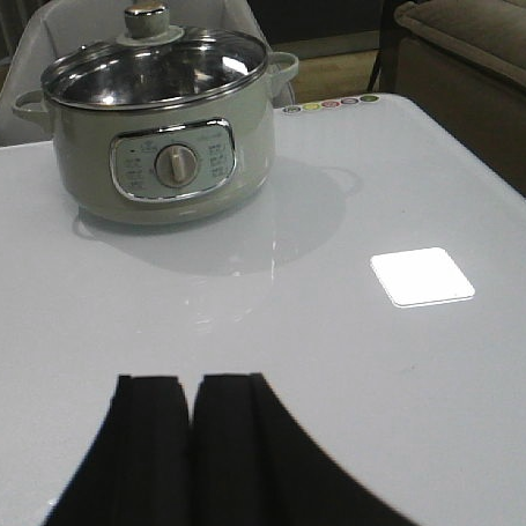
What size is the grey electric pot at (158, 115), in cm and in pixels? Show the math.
Physical size ≈ 25.5 cm
Edges: (42, 79), (272, 160)
Size in the image = √((272 − 42)² + (160 − 79)²) = 244 px
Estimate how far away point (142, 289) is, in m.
0.52
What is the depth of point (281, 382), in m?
0.42
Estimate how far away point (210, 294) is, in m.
0.51
